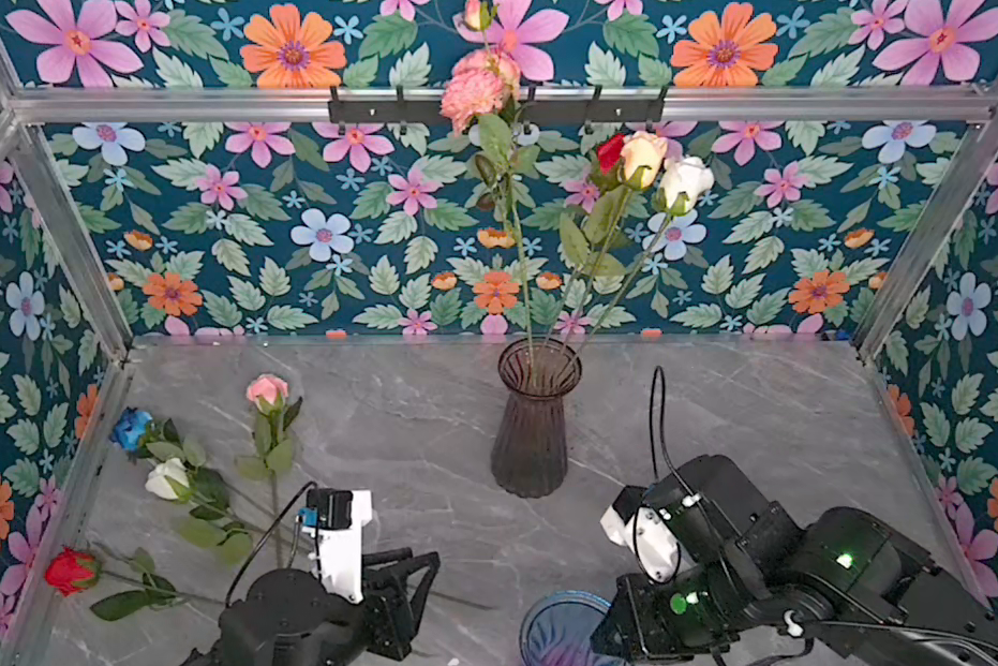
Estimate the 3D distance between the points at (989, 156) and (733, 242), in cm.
31.6
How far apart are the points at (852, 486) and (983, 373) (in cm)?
21.3
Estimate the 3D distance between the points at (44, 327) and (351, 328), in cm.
43.4
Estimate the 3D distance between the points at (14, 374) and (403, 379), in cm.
51.8
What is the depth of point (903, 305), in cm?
117.5
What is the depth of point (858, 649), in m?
0.48
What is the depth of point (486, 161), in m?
0.84
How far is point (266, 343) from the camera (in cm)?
123.9
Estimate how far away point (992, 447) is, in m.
1.00
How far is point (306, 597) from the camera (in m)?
0.55
